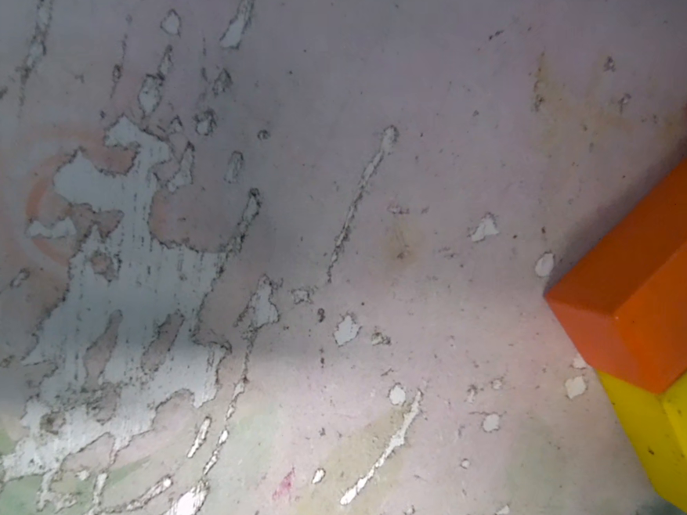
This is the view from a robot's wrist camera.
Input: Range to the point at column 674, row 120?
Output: Its depth is about 164 mm.
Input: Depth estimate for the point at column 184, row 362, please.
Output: About 135 mm from the camera.
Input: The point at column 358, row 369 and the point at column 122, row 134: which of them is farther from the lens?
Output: the point at column 358, row 369
